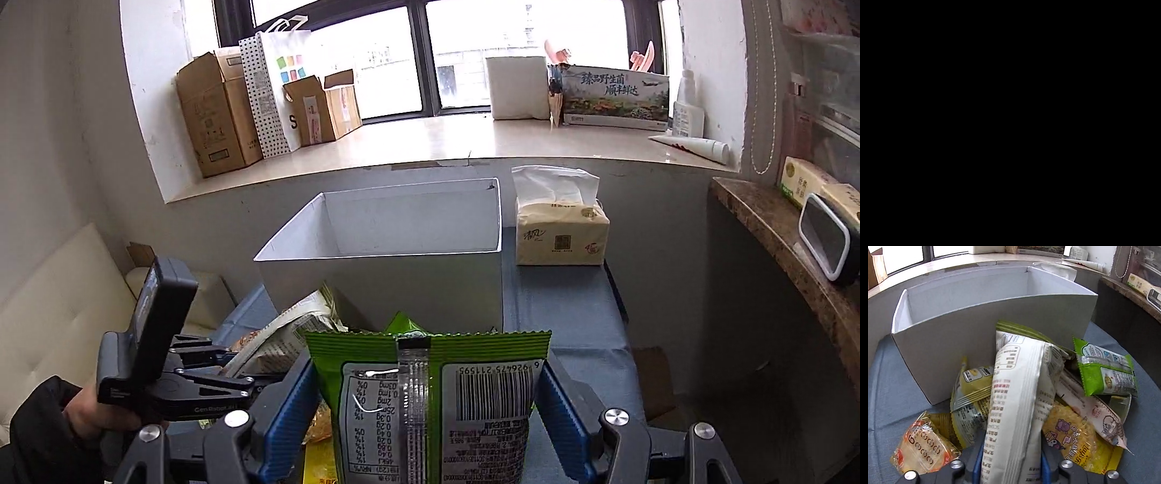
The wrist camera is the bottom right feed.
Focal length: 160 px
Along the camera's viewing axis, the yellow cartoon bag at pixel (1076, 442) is 4.8 in out.
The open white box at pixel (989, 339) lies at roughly 6.9 in from the camera.
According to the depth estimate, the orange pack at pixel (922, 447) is 4.6 in from the camera.
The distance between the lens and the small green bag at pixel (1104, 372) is 6.7 in.
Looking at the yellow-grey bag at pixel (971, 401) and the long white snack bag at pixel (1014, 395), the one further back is the yellow-grey bag.
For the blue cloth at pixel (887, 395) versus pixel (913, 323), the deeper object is pixel (913, 323).
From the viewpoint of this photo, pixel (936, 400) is 7.4 in away.
